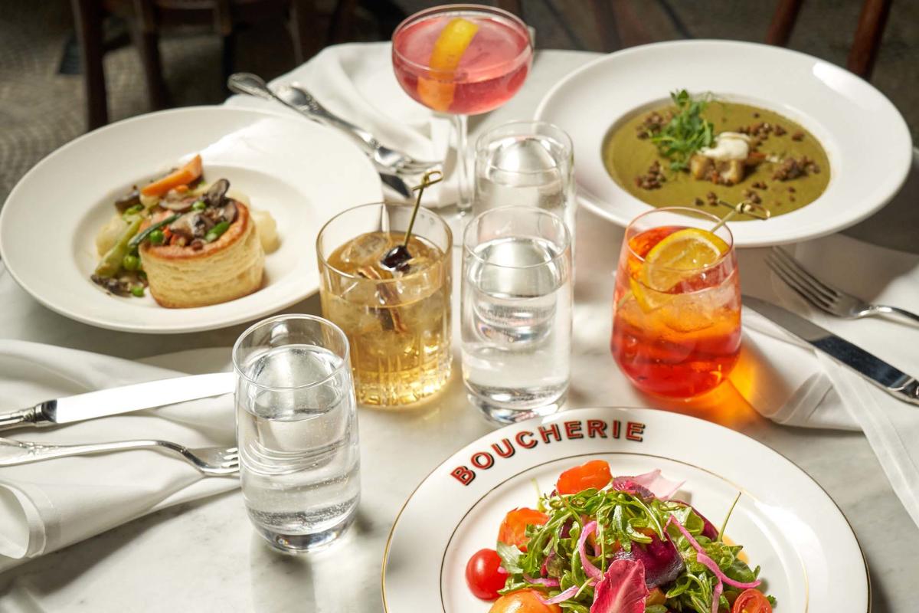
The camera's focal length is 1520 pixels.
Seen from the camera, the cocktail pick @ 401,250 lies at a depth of 0.920 metres.
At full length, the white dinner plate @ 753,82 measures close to 0.280 metres.
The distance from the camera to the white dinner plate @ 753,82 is 1.190 metres.
